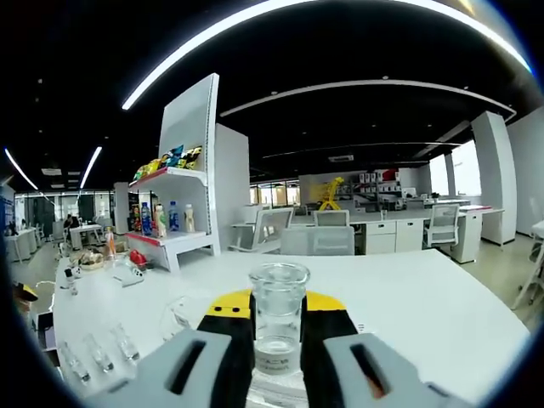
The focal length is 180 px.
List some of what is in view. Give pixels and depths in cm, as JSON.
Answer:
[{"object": "table", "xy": [408, 297], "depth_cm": 39.9}, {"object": "reagent bottle", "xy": [277, 327], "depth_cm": 9.3}]

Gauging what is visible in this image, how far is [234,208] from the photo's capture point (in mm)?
3191

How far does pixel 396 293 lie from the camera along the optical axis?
44.7 centimetres

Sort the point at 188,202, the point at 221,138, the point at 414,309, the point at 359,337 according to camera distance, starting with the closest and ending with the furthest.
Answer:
the point at 359,337, the point at 414,309, the point at 188,202, the point at 221,138

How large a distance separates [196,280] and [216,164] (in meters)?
2.507

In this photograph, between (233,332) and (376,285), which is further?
(376,285)

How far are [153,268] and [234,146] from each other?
3.007m

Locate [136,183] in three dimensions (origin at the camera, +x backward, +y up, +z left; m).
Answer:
(-0.978, 0.156, 1.020)

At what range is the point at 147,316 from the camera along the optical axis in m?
0.362

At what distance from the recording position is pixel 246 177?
3.660 m

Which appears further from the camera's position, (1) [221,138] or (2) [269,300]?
(1) [221,138]

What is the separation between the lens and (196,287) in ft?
2.041

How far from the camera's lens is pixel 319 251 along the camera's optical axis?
1.032 meters

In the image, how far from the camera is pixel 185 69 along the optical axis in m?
1.632

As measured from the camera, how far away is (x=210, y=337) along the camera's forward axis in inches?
2.01

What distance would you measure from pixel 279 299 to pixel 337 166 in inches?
234.71

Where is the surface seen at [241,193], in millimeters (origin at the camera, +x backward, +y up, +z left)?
(-3473, 228, 736)

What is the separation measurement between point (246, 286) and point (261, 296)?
0.641 metres
